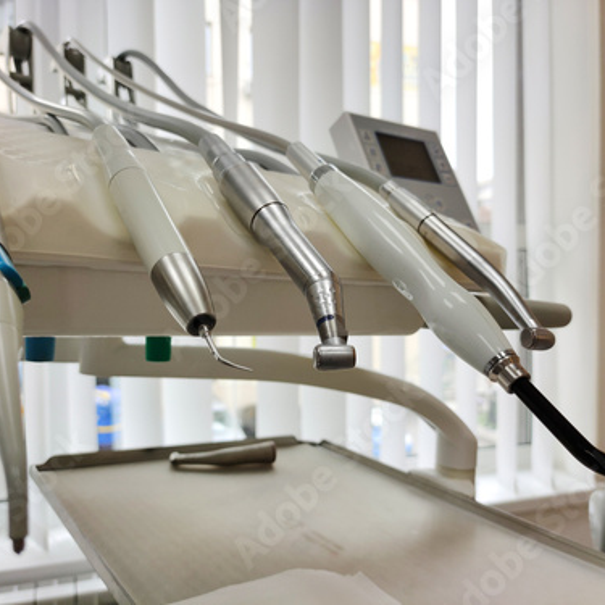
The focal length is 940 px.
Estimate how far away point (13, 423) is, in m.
0.363
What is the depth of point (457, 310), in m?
0.471
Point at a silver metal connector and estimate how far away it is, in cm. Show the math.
Position in the image: (184, 292)
Edge pixels: (165, 257), (208, 328)
Apparent size = sqrt((208 - 165)^2 + (328 - 257)^2) = 83 px
True size ≈ 3.6 cm
Depth = focal length * true size / apparent size = 940 * 3.6 / 83 = 40.8 cm
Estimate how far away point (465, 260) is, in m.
0.555
